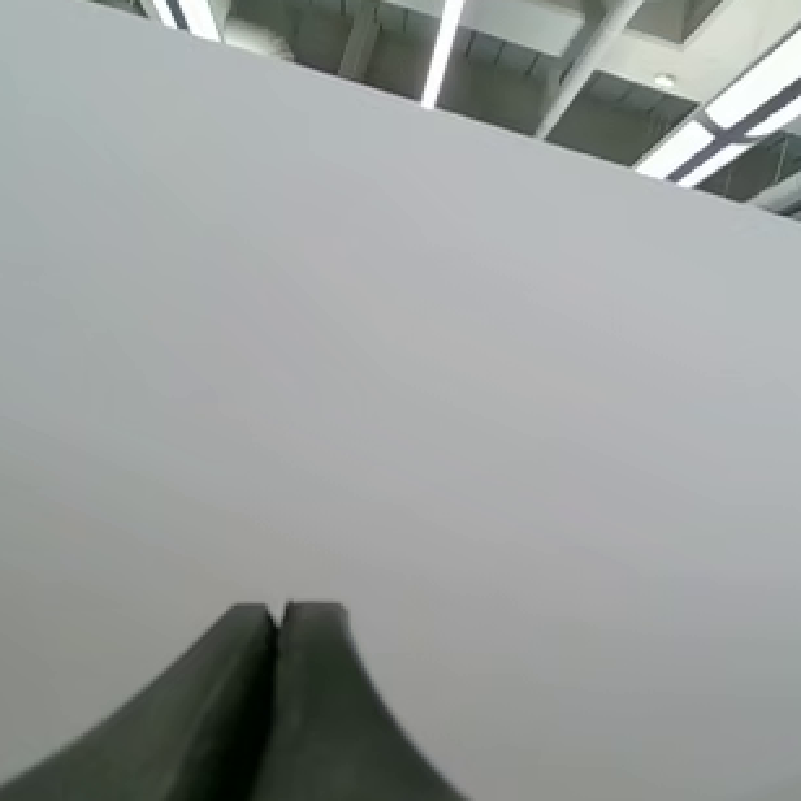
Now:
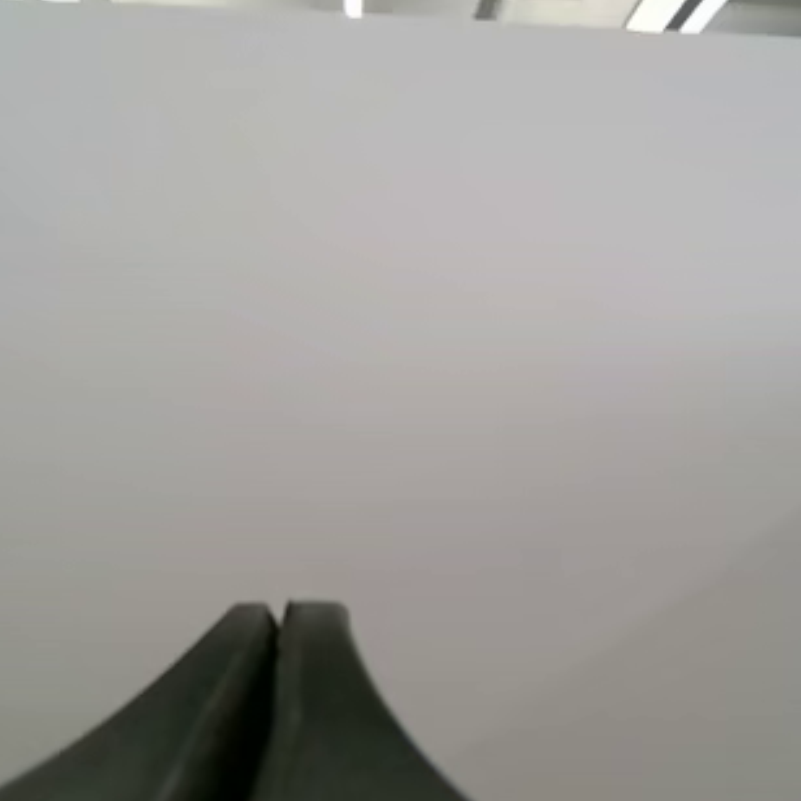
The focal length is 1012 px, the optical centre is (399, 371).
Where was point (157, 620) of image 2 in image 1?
[63, 725]
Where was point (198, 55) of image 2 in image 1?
[265, 117]
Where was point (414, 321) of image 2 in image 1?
[427, 472]
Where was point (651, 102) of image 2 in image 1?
[751, 296]
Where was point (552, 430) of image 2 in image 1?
[547, 629]
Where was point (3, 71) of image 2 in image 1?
[46, 79]
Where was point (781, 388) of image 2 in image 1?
out of view
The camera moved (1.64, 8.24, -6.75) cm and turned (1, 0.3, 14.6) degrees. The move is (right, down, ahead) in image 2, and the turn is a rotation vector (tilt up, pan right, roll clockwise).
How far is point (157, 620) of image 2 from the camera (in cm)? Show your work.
In image 1: (63, 725)
Lens distortion: small
Without the rotation = (63, 725) rotated by (-1, -0.3, -14.6) degrees = (158, 820)
Parallax in y = 820 − 620 = 200 px
Pixels from centre = 820 − 371 = 449 px
Depth = (focal length × move down − pixels from centre × move ahead) ÷ parallax = (1012 × 8.24 − 449 × (-6.75)) ÷ 200 = (8338.88 − (-3030.75)) ÷ 200 = 11369.63 ÷ 200 = 56.8 cm
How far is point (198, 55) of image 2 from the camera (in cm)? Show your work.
In image 1: (265, 117)
Lens distortion: small
Without the rotation = (265, 117) rotated by (-1, -0.3, -14.6) degrees = (203, 178)
Parallax in y = 178 − 55 = 123 px
Pixels from centre = 178 − 371 = -193 px
Depth = (focal length × move down − pixels from centre × move ahead) ÷ parallax = (1012 × 8.24 − (-193) × (-6.75)) ÷ 123 = (8338.88 − 1302.75) ÷ 123 = 7036.13 ÷ 123 = 57.2 cm
